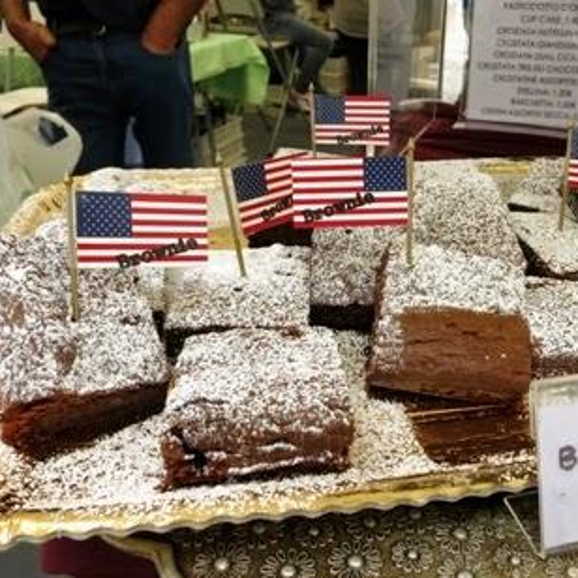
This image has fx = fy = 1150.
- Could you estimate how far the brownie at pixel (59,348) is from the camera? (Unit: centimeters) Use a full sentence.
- Looking through the camera, the brownie at pixel (59,348) is about 49.5 centimeters away.
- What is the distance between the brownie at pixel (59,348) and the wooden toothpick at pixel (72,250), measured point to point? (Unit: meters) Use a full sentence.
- The distance from the brownie at pixel (59,348) to the wooden toothpick at pixel (72,250) is 0.048 meters.
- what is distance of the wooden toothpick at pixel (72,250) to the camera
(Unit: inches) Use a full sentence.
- The distance from the camera to the wooden toothpick at pixel (72,250) is 20.3 inches.
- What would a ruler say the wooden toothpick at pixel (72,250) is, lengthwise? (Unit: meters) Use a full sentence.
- Tip to tip, the wooden toothpick at pixel (72,250) measures about 0.065 meters.
